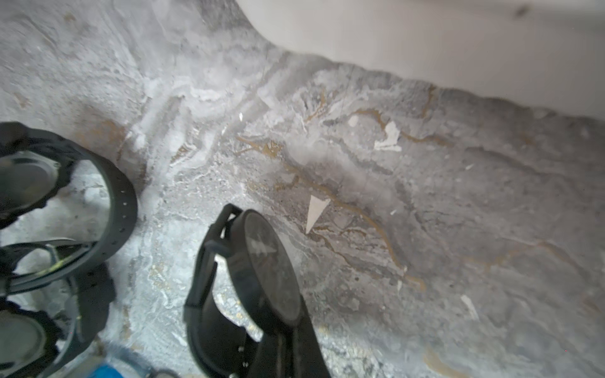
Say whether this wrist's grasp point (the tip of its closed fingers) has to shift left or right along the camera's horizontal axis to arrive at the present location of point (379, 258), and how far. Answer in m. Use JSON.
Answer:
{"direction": "right", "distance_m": 0.044}

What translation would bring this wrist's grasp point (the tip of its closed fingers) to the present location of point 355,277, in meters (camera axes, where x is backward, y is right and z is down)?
(-0.014, 0.033, -0.007)

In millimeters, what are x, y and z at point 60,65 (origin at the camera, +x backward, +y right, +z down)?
(-136, -149, -73)

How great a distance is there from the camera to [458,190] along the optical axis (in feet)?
0.322

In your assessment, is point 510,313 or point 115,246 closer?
point 510,313

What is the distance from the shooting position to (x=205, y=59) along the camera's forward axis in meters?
0.118

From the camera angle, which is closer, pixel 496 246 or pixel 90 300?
pixel 496 246

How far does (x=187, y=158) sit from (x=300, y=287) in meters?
0.093

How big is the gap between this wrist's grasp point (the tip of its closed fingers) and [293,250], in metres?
0.026

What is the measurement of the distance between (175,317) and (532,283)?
0.186 meters

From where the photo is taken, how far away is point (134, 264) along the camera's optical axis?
0.134m

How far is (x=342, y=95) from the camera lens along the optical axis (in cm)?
10.6

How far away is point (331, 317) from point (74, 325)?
139 millimetres

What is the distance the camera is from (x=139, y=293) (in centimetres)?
13.4

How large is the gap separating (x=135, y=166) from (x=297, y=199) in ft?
0.332

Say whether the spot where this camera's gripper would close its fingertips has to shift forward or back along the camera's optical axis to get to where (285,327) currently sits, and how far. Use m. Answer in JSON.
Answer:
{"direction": "back", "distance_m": 0.028}

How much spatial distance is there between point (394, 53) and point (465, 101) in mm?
38

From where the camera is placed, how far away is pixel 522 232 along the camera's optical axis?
9.5 cm

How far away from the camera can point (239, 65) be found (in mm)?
114

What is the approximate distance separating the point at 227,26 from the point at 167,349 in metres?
0.182

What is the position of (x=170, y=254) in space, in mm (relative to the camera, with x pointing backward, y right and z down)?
(-128, -73, 39)

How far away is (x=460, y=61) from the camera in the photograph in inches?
3.76

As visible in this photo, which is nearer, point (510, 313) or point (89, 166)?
point (510, 313)

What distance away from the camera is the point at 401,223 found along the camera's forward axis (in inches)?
4.07

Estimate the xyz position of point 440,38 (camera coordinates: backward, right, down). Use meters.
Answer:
(-0.095, 0.067, -0.062)
